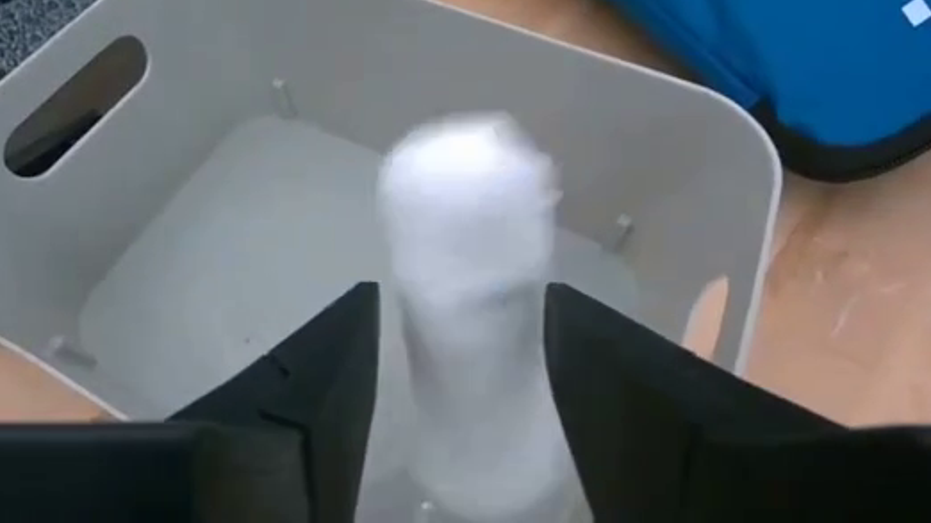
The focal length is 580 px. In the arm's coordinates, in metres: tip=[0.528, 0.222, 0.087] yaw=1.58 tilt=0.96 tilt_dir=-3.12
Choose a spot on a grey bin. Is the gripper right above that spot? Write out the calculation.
Grey bin: at (689, 149)
Where the gripper would land: (452, 422)
Gap right in the picture ≈ 0.065 m
Gap up in the picture ≈ 0.056 m
Picture right, in the arm's axes = (cos(yaw), sin(yaw)) = (cos(1.58), sin(1.58)) = (-0.009, 1.000)
Picture up, in the arm's axes = (-sin(yaw), cos(yaw)) = (-1.000, -0.009)
Move = gap right * picture right + gap up * picture up = 0.065 * (-0.009, 1.000) + 0.056 * (-1.000, -0.009) = (-0.057, 0.064) m
Goal = tip + move = (0.528, 0.222) + (-0.057, 0.064) = (0.471, 0.286) m
Distance to move = sqrt((-0.057)^2 + 0.064^2) = 0.086 m
Lined up (within 0.02 m)? 0.086 >= 0.02, so no
